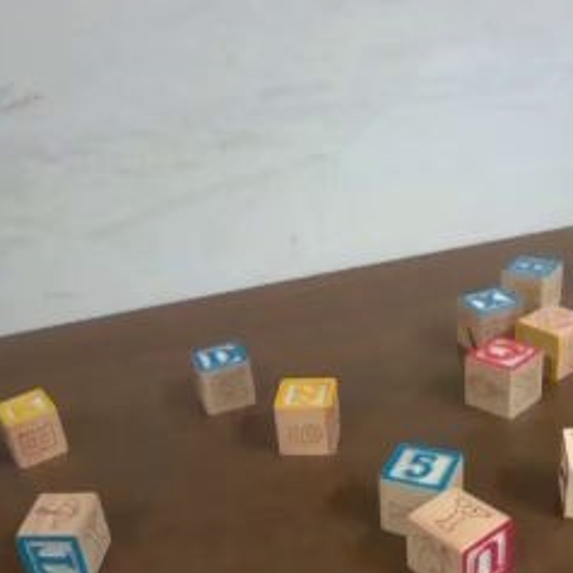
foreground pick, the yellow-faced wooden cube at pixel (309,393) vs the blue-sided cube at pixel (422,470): The blue-sided cube.
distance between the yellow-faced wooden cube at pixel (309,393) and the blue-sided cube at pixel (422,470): 8.9cm.
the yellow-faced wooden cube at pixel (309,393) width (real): 3.3cm.
